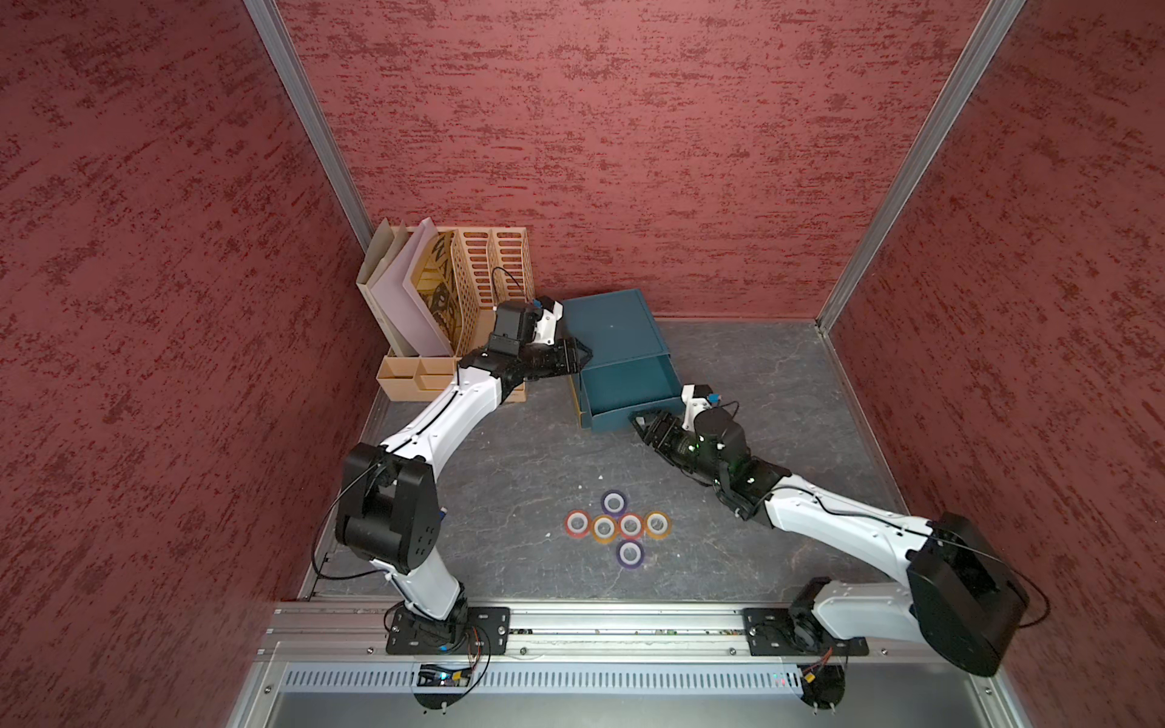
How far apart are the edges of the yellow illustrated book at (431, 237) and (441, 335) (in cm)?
22.5
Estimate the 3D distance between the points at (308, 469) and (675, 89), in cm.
100.4
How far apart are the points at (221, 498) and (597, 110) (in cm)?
90.4
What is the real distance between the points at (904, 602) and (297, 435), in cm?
98.7
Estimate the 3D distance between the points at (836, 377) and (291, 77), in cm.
133.8
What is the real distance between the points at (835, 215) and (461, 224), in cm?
87.8
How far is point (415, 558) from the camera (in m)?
0.477
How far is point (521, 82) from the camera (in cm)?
80.1
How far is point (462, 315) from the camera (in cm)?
108.6
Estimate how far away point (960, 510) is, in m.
0.813
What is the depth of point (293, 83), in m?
0.790
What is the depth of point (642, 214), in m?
1.020
